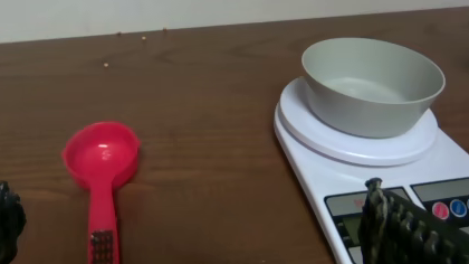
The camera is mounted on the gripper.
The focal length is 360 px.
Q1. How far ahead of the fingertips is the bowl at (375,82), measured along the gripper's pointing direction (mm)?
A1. 265 mm

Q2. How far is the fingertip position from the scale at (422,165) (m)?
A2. 0.288 m

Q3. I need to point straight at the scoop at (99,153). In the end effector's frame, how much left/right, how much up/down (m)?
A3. 0.087 m left, then 0.139 m down

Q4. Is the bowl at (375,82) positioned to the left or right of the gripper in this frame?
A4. right

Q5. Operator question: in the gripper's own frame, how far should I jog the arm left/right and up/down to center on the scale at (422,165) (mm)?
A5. 194 mm right, then 124 mm down

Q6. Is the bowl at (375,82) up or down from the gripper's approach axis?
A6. down

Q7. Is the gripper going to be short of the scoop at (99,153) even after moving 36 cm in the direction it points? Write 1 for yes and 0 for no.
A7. 0

